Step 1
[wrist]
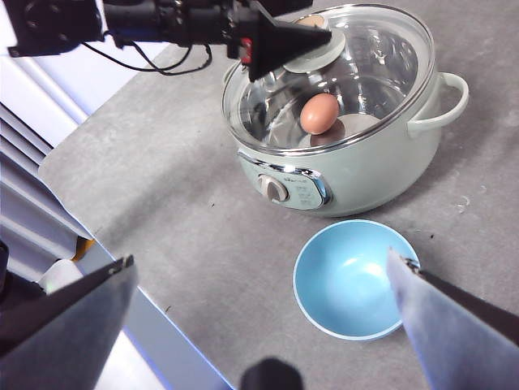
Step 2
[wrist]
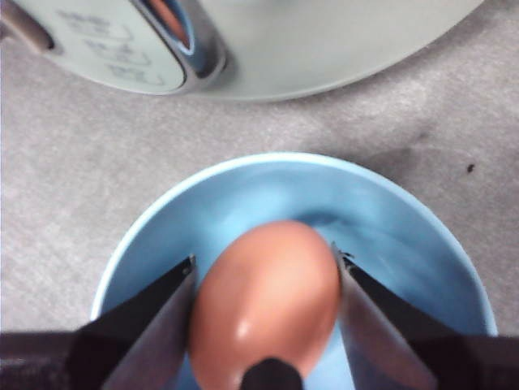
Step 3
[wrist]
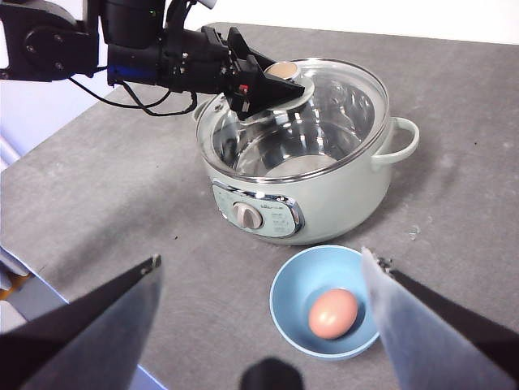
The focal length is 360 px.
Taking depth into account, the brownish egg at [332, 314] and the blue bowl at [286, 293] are 0.055 m apart.
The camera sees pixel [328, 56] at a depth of 0.783 m.
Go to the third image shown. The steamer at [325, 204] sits 0.399 m from the camera.
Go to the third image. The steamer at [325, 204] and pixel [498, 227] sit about 0.217 m from each other.
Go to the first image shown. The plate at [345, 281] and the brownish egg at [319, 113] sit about 0.203 m from each other.
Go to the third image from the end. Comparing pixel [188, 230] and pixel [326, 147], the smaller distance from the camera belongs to pixel [326, 147].
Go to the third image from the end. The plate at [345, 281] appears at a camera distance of 0.392 m.
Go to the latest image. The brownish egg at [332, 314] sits 0.372 m from the camera.
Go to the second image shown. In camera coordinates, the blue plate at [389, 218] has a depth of 0.120 m.
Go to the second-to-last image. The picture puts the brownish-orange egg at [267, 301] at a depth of 0.098 m.
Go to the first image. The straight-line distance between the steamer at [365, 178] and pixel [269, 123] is 0.166 m.
